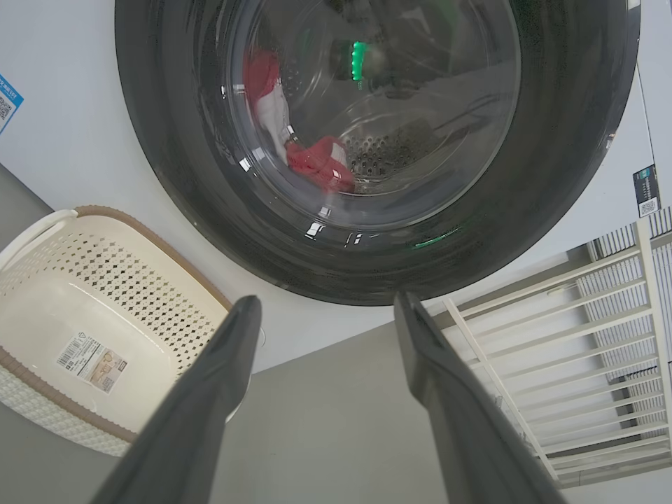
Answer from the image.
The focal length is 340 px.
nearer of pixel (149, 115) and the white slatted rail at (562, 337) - pixel (149, 115)
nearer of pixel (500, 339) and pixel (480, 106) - pixel (480, 106)
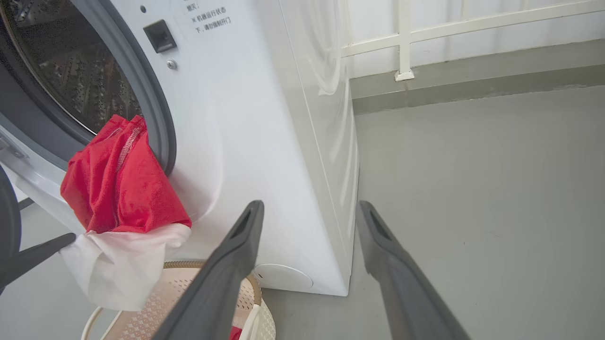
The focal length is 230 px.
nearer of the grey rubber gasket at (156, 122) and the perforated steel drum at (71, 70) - the grey rubber gasket
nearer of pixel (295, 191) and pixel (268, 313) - pixel (295, 191)
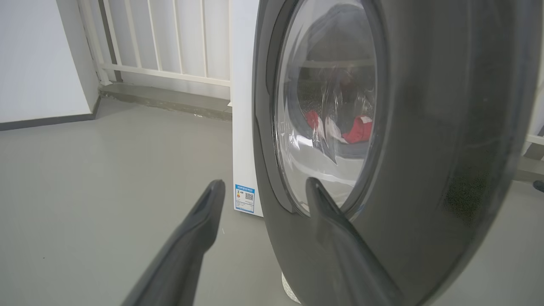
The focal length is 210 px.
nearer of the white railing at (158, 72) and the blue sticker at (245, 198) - the blue sticker
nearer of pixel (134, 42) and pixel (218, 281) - pixel (218, 281)
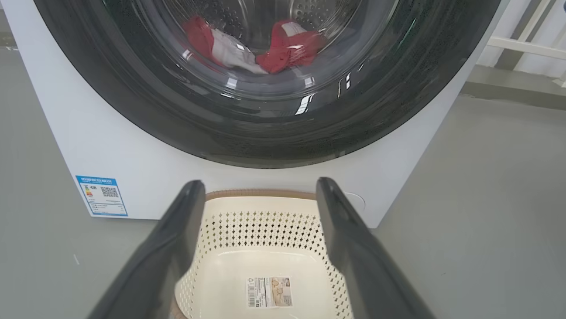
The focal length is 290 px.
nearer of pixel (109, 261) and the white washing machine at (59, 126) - the white washing machine at (59, 126)
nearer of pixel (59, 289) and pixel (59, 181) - pixel (59, 289)
